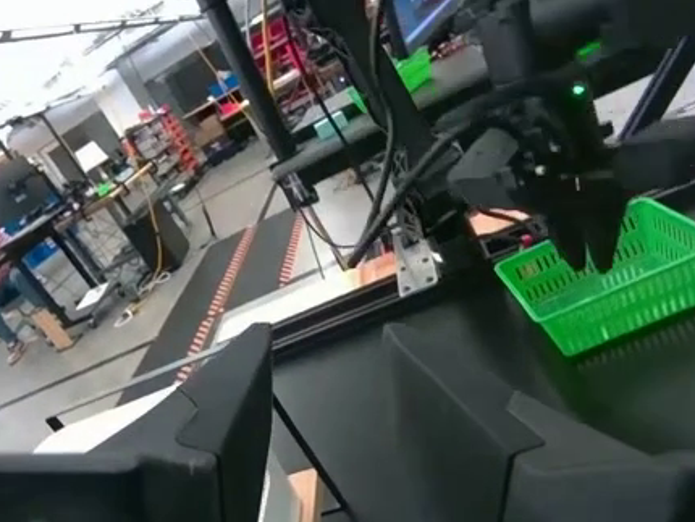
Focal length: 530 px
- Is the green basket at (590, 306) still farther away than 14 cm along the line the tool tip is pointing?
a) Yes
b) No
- a) Yes
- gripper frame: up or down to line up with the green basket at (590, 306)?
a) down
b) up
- a) down
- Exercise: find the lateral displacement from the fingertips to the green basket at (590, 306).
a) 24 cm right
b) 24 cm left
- a) 24 cm right
